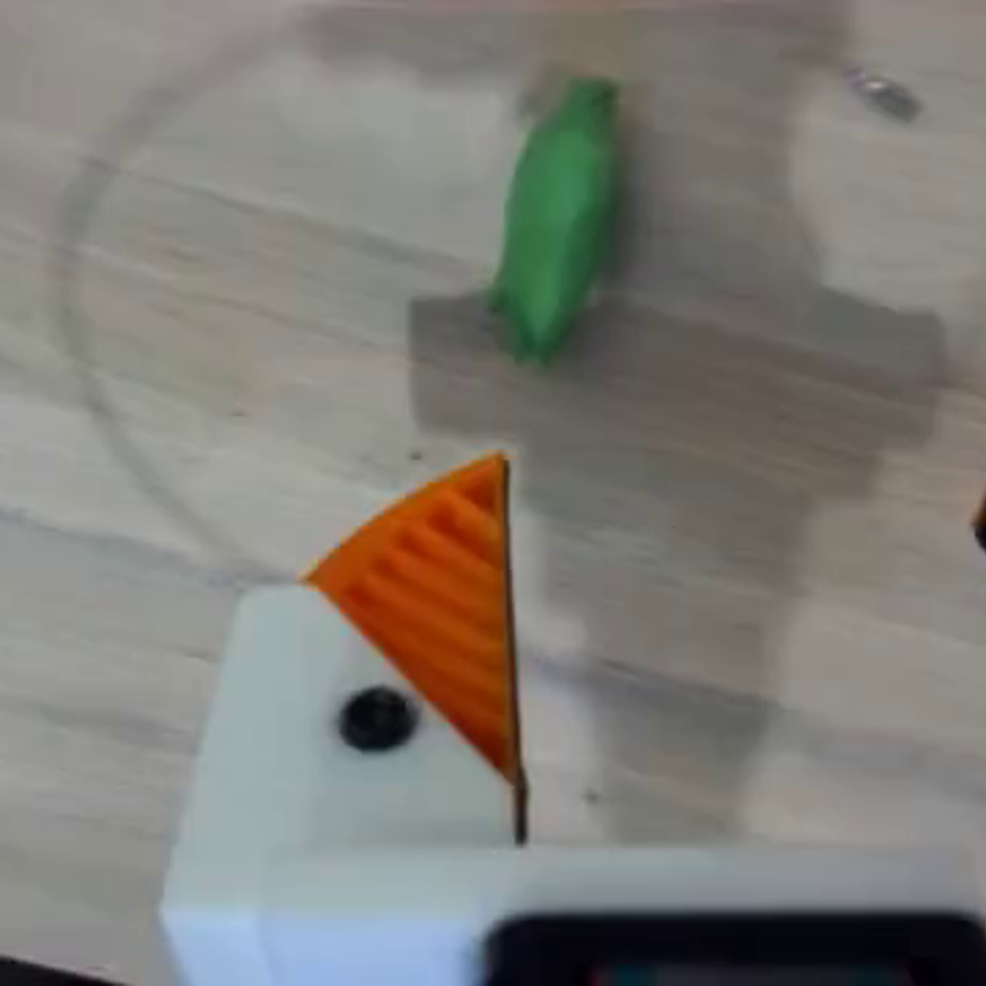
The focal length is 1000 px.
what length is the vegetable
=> 4 in.
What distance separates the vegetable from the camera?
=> 13 in.
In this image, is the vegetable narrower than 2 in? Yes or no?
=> Yes.
